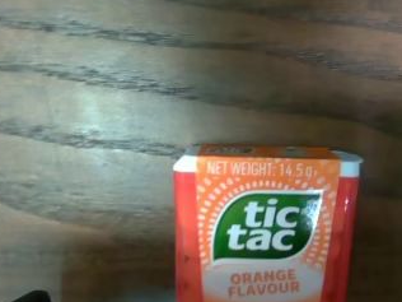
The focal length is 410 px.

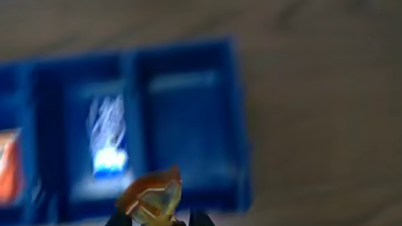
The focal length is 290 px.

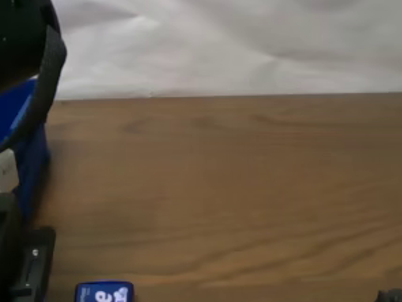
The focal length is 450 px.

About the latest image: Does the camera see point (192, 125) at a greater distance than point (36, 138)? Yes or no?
yes

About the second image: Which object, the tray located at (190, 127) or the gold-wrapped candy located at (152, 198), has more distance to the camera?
the tray

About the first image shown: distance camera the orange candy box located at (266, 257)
3.4 in

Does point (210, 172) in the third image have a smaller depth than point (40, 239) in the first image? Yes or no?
no

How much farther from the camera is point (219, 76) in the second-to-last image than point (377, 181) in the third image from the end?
9.4 in

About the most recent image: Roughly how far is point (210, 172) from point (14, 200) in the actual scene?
10.5 in

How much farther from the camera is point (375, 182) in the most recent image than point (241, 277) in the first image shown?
14.7 in

